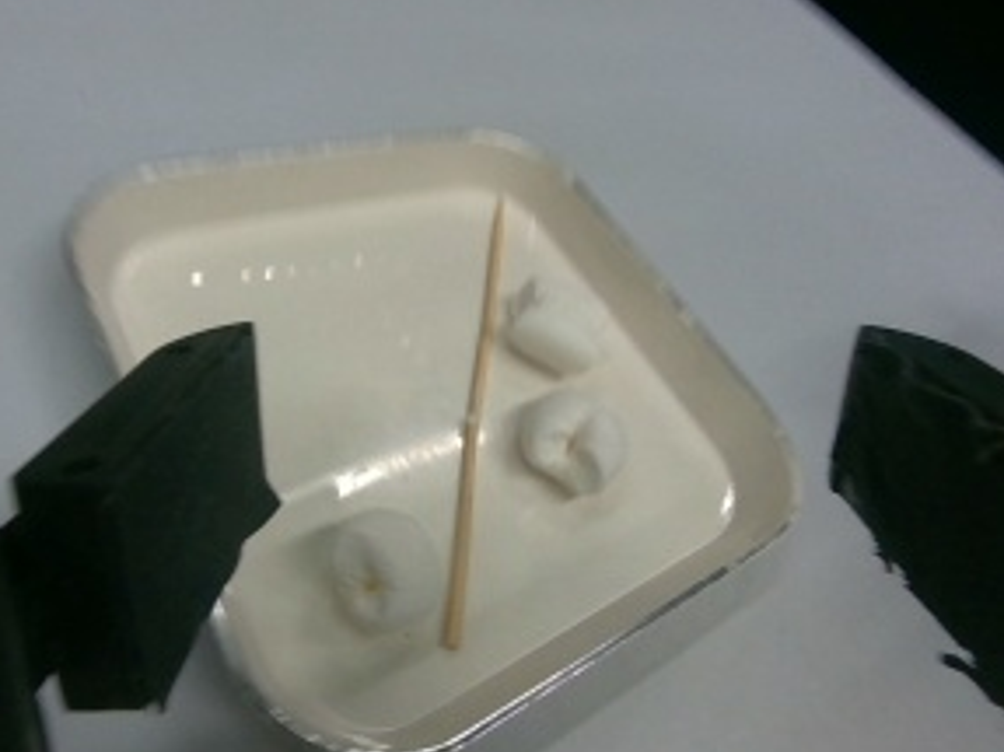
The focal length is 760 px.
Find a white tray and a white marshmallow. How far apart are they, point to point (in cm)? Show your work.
White tray: at (323, 243), depth ~ 21.6 cm
White marshmallow: at (575, 438), depth ~ 19.5 cm
Offset in the image plane ~ 8.7 cm
Depth offset = 21.6 - 19.5 = 2.1 cm
Straight-line distance = sqrt(offset in the image plane**2 + depth offset**2) = sqrt(8.7**2 + 2.1**2) = 8.9 cm
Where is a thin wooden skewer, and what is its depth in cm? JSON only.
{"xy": [498, 229], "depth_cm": 24.6}
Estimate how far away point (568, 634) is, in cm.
16.6
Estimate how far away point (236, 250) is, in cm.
20.4
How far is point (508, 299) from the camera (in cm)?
22.8
